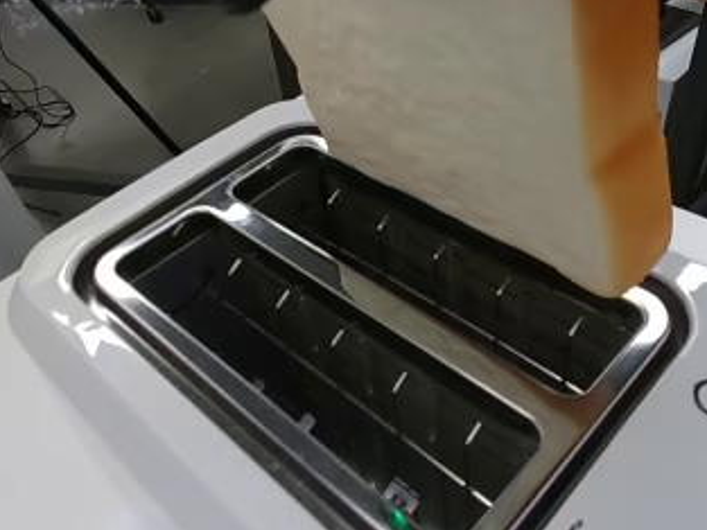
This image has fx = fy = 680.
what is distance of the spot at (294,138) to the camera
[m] ~0.260 m
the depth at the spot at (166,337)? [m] ~0.194 m
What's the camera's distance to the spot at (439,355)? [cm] ~18.0 cm
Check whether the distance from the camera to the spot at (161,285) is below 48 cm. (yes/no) Yes
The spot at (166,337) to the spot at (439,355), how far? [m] ~0.077 m
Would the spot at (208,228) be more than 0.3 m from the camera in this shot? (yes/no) No
